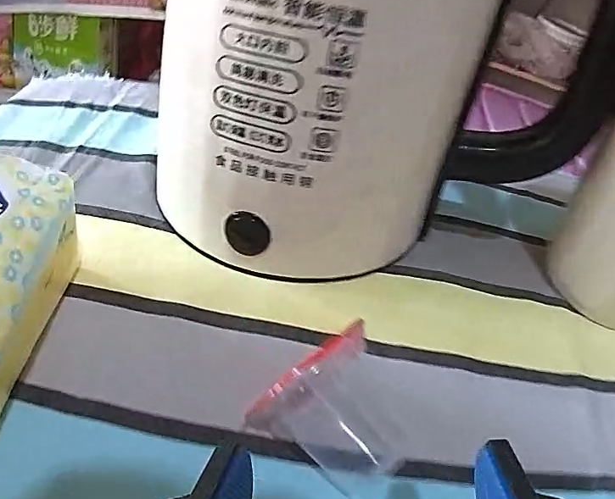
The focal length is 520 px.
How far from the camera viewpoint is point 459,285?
9.58 inches

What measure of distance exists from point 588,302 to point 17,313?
0.252 metres

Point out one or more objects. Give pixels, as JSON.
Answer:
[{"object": "clear cup", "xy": [323, 410]}]

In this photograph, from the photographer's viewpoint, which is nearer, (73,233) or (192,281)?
(73,233)

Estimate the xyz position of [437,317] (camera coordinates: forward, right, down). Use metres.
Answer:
(0.225, 0.057, 0.030)

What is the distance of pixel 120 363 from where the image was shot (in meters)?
0.180

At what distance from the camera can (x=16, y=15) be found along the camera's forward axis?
2.897 ft

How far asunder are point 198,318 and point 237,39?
0.350 ft

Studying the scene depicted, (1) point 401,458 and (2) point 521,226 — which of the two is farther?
(2) point 521,226

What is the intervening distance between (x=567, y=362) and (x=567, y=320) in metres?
0.030

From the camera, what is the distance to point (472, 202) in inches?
12.00

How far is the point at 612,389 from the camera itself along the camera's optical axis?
0.671 ft

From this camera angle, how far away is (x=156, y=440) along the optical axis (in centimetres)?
15.9

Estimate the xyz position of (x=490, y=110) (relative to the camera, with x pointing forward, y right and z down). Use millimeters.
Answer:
(938, 344, -276)

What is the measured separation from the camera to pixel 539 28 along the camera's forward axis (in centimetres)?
96.4

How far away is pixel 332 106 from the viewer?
0.587 feet

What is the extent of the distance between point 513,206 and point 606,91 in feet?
0.418

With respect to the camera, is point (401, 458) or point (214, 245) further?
point (214, 245)
